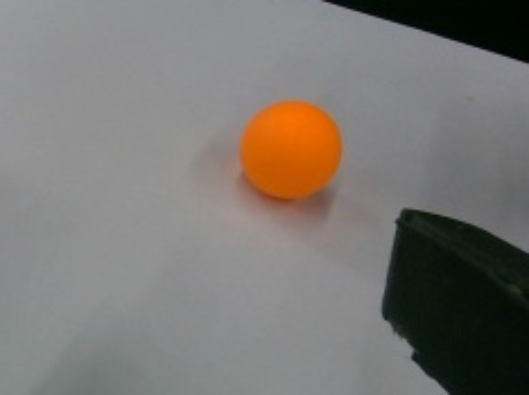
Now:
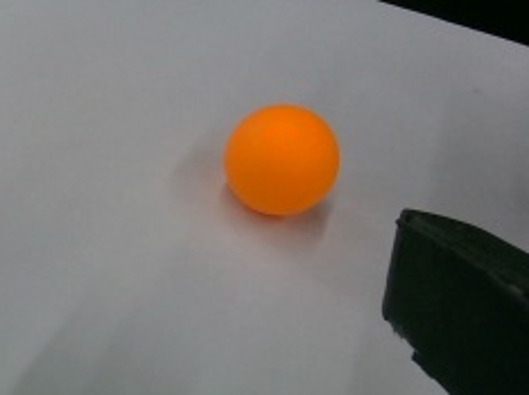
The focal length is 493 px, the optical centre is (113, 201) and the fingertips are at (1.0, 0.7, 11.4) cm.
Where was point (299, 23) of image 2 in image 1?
[306, 35]
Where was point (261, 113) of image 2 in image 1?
[273, 108]
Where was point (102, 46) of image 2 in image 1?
[128, 52]
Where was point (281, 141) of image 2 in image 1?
[291, 132]
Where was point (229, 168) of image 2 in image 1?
[244, 156]
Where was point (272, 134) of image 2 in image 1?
[283, 126]
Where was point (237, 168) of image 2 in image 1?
[251, 156]
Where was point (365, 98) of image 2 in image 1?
[366, 101]
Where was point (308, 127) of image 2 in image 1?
[315, 121]
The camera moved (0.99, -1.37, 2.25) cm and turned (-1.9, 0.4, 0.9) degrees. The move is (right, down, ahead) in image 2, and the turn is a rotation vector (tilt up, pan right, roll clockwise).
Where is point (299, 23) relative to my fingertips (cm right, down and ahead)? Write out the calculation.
Same point in image 1: (306, 35)
Lens distortion: small
With the camera's turn undone = (306, 35) rotated by (1.9, -0.4, -0.9) degrees = (302, 14)
Shift in y = 14 − 23 = -9 px, too small to triangulate
Estimated depth ≈ 30.6 cm
Right of the camera = (x − centre x) × depth / focal length = (299 − 113) × 30.6 / 493 = 11.5 cm
Down from the camera = (y − centre y) × depth / focal length = (23 − 201) × 30.6 / 493 = -11.0 cm
Offset = (right, down, depth) − fingertips = (11.5, -11.0, 30.6) − (1.0, 0.7, 11.4) = (10.5, -11.7, 19.2) cm
Is that point where the fingertips would close? no
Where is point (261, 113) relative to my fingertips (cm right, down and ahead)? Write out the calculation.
Same point in image 1: (273, 108)
Lens distortion: small
With the camera's turn undone = (273, 108) rotated by (1.9, -0.4, -0.9) degrees = (269, 89)
Shift in y = 89 − 113 = -24 px
Pixels from centre = 89 − 201 = -112 px
Depth = (focal length × move down − pixels from centre × move ahead) / shift = (493 × (-1.37) − (-112) × 2.25) / (-24) = (-675.41 − (-252)) / (-24) = -423.41 / (-24) = 17.6 cm
Right of the camera = (x − centre x) × depth / focal length = (261 − 113) × 17.6 / 493 = 5.3 cm
Down from the camera = (y − centre y) × depth / focal length = (113 − 201) × 17.6 / 493 = -3.1 cm
Offset = (right, down, depth) − fingertips = (5.3, -3.1, 17.6) − (1.0, 0.7, 11.4) = (4.3, -3.8, 6.2) cm
Is that point where the fingertips would close? no
